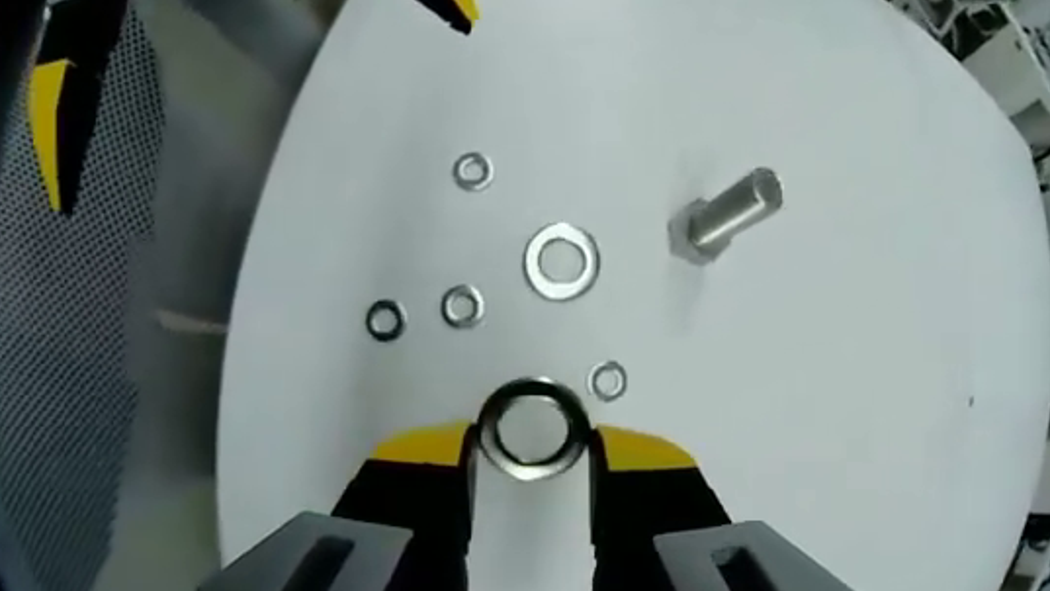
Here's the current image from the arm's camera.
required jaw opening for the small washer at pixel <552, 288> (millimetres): 36
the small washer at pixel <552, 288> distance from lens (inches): 7.6
